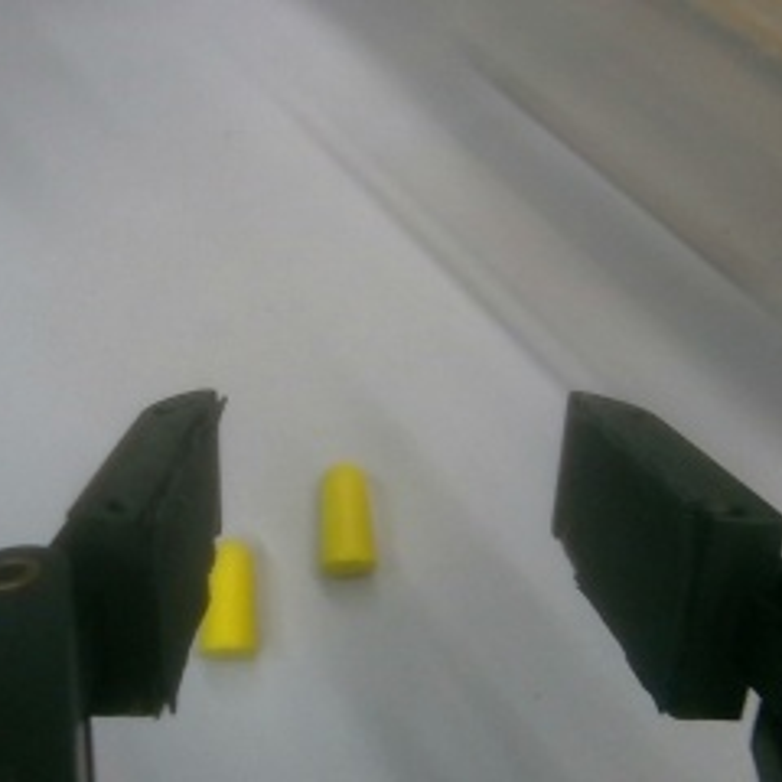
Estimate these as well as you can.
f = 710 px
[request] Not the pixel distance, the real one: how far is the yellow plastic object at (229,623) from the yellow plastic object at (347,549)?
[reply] 3.0 cm
